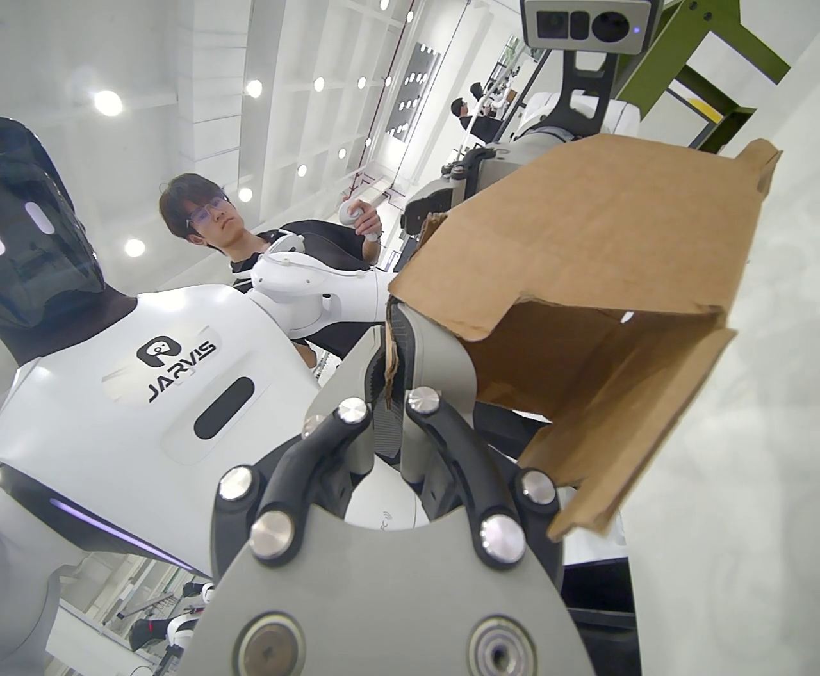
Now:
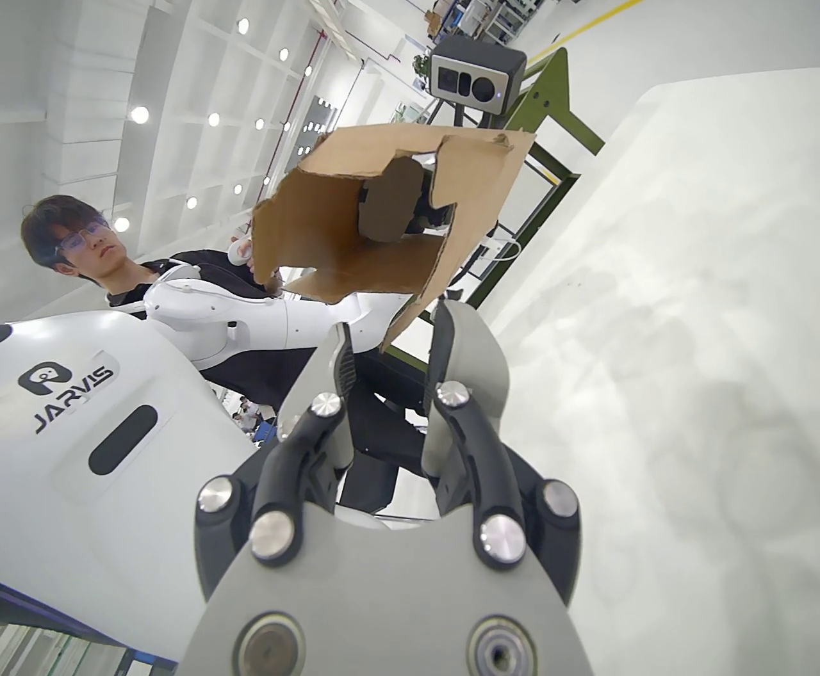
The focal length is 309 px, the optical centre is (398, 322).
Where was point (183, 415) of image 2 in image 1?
[277, 387]
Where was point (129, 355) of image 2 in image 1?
[230, 330]
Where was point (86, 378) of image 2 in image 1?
[192, 351]
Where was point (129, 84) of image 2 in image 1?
[243, 59]
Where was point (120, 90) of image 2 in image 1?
[236, 66]
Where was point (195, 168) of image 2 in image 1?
[304, 136]
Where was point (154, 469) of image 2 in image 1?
[250, 436]
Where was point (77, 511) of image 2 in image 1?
[182, 471]
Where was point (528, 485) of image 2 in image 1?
on the gripper
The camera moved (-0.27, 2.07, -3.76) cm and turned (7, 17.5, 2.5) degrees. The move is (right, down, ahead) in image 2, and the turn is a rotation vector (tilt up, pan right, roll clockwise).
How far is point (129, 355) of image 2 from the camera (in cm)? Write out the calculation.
In image 1: (230, 330)
Lens distortion: too large to triangulate
Estimated depth ≈ 28.6 cm
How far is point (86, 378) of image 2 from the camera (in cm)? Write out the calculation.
In image 1: (192, 351)
Lens distortion: too large to triangulate
Estimated depth ≈ 24.5 cm
